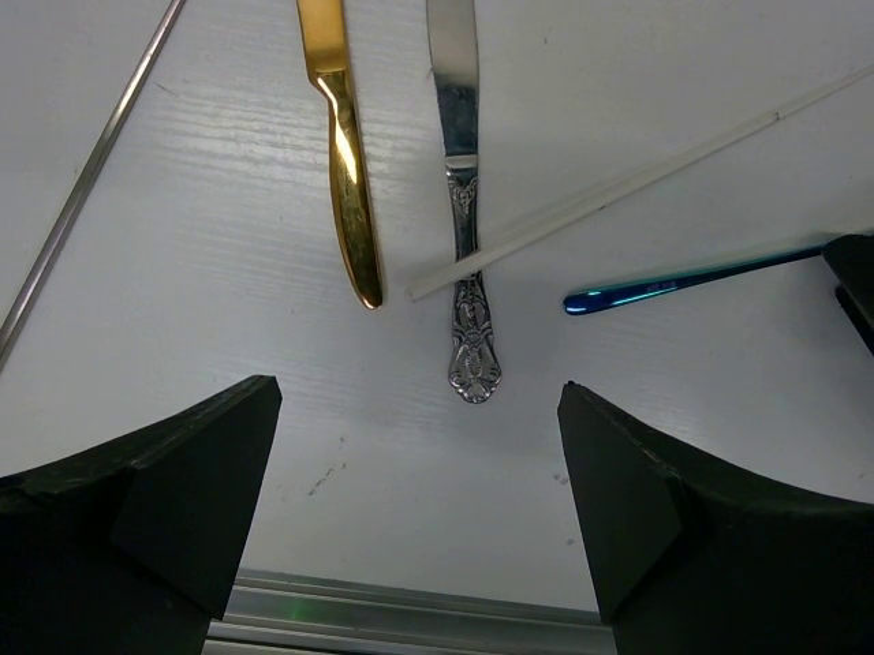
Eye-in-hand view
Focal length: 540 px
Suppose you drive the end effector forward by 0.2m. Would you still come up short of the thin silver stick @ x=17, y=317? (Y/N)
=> N
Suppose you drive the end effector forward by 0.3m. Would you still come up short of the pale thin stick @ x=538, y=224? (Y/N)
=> N
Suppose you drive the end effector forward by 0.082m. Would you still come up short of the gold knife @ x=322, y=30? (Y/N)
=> Y
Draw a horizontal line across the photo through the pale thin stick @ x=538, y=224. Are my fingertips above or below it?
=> The fingertips appear below the pale thin stick @ x=538, y=224 in the photo.
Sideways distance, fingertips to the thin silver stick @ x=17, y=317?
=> Roughly 7.9in to the left.
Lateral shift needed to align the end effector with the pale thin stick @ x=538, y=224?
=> Estimate: 2.1in to the right.
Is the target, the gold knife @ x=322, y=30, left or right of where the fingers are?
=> My answer: left.
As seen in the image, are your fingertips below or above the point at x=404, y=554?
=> The fingertips appear above the point at x=404, y=554 in the image.
